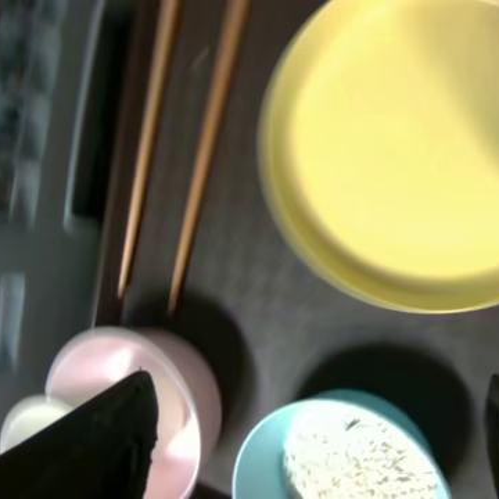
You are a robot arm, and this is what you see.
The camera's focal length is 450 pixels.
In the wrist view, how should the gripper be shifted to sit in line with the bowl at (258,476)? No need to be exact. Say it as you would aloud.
Left: three centimetres, down: sixteen centimetres.
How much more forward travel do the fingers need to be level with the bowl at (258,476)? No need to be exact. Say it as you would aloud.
Twelve centimetres.
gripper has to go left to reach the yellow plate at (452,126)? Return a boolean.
False
